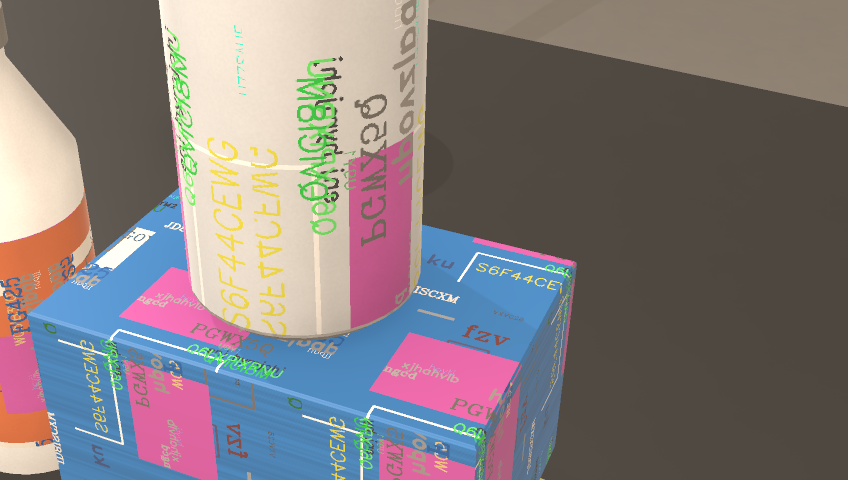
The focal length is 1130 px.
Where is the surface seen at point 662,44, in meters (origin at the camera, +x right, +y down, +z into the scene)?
(0.516, -0.423, 2.443)

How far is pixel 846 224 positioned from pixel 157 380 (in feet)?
1.555

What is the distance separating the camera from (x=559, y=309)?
0.329 meters

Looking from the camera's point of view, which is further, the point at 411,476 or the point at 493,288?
the point at 493,288

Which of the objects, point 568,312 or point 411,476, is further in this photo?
point 568,312

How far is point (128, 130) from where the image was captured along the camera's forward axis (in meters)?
0.727

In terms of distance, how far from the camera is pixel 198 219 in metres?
0.290

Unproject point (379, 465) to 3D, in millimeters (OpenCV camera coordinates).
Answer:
(-11, 57, 286)

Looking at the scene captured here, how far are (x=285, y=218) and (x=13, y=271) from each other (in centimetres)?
18.4

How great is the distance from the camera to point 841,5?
8.741ft

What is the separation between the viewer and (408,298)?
1.026 feet

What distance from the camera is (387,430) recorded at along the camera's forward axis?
0.913ft

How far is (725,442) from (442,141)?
0.983 ft

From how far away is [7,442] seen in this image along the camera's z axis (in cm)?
46.0

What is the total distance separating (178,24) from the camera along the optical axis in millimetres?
261

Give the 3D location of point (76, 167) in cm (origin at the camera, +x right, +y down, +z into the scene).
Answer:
(-13.2, -2.8, 42.8)

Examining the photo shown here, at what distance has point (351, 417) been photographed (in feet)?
0.921

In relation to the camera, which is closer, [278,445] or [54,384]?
[278,445]

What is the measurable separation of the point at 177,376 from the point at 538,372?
0.100m

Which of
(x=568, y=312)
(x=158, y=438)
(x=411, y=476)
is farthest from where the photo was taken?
(x=568, y=312)

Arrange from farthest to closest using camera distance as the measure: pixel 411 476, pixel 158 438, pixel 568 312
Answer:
pixel 568 312, pixel 158 438, pixel 411 476

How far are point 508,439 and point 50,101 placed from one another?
0.551m

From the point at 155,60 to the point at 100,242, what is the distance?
240 mm
